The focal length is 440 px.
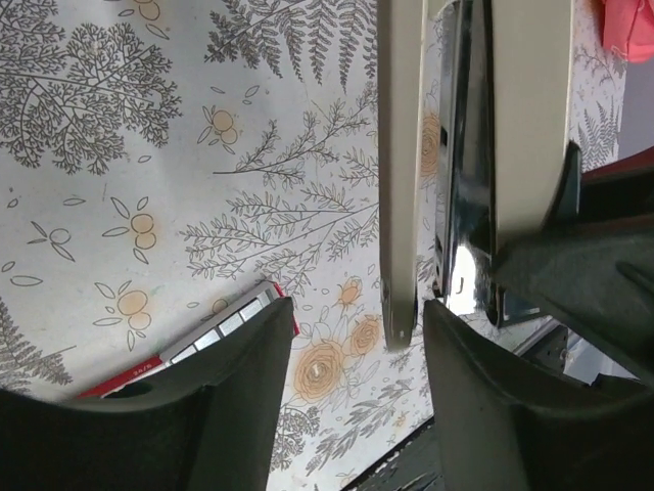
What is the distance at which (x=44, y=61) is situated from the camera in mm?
172

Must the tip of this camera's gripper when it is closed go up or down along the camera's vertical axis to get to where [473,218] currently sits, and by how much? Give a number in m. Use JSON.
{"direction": "up", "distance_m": 0.029}

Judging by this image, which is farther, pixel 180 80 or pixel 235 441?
pixel 180 80

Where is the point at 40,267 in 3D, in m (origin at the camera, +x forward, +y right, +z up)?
(0.183, -0.113, -0.009)

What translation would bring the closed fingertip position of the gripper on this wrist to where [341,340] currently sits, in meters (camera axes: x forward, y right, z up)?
(0.145, 0.000, -0.043)

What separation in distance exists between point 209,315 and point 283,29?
15.1 cm

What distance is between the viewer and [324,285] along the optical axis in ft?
0.904

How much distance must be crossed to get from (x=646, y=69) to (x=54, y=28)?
0.623 meters

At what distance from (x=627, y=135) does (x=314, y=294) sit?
52.4 cm

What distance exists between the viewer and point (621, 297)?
0.117 meters

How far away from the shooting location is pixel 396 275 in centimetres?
11.8

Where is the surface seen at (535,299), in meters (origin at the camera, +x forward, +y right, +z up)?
(0.121, 0.060, -0.015)

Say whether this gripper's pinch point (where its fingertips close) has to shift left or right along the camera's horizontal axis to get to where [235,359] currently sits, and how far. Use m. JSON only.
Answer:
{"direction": "left", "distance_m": 0.030}

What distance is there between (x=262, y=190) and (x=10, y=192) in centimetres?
10.5

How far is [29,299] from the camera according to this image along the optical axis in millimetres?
183

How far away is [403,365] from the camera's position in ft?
1.115

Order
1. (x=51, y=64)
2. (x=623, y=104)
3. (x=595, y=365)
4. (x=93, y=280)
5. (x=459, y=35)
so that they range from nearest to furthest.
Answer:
(x=459, y=35) < (x=51, y=64) < (x=93, y=280) < (x=623, y=104) < (x=595, y=365)

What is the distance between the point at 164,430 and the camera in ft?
0.174

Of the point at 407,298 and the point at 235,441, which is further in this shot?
the point at 407,298

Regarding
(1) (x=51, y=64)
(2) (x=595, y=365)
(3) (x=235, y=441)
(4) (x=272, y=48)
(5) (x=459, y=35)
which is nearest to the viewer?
(3) (x=235, y=441)

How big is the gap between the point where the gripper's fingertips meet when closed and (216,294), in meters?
0.108

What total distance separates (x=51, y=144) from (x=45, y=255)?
0.143ft

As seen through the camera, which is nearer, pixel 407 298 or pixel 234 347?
pixel 234 347

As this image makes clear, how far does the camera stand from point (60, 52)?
0.174 meters

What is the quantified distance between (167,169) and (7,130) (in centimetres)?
5.7

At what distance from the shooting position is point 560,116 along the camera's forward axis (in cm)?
10.3

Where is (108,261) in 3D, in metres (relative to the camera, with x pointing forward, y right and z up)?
(0.198, -0.094, -0.007)
